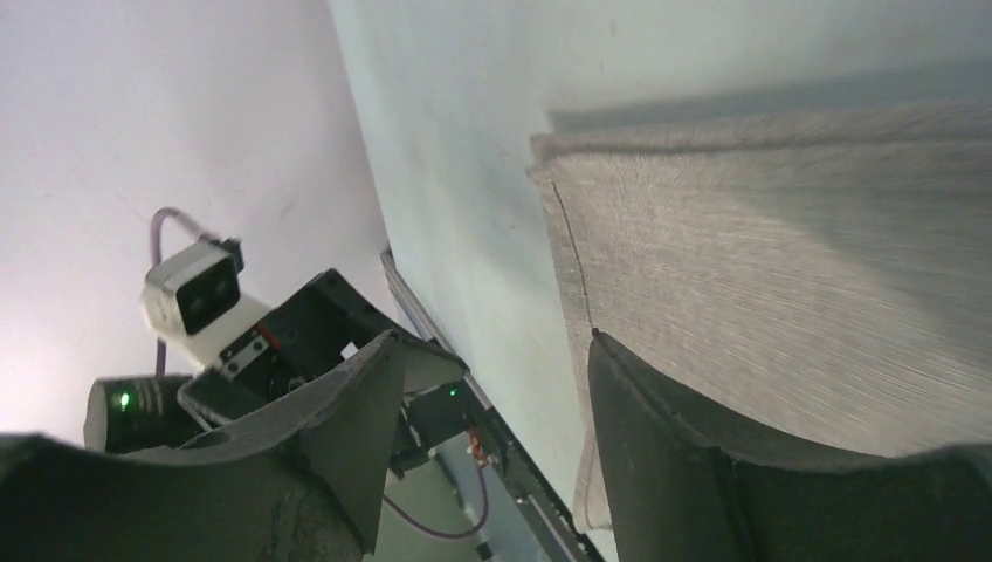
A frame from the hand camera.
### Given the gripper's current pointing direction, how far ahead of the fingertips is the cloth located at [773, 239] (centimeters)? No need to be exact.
3 cm.

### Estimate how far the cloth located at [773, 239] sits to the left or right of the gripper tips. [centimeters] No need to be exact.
9 cm to the right.

